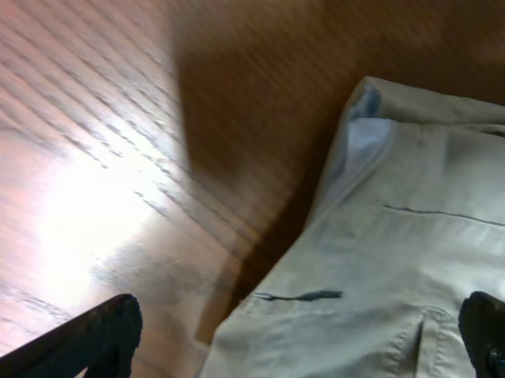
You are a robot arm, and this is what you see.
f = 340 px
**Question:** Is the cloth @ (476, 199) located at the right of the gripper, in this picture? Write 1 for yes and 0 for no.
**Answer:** 1

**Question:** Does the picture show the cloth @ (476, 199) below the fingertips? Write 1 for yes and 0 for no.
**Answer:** 0.

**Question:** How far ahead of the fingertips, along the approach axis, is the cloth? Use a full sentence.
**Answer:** Along the tool axis, the cloth sits beyond the tool tip by 90 millimetres.

